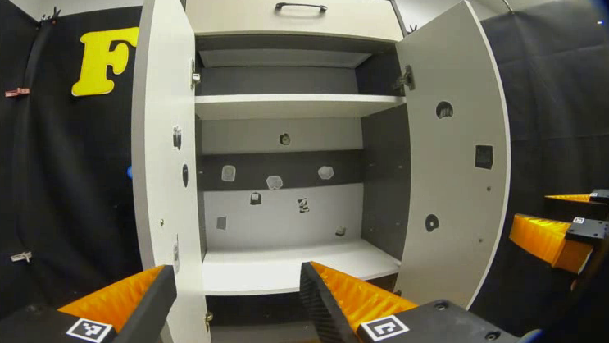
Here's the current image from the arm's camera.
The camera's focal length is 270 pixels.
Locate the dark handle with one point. 315,8
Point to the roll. not visible
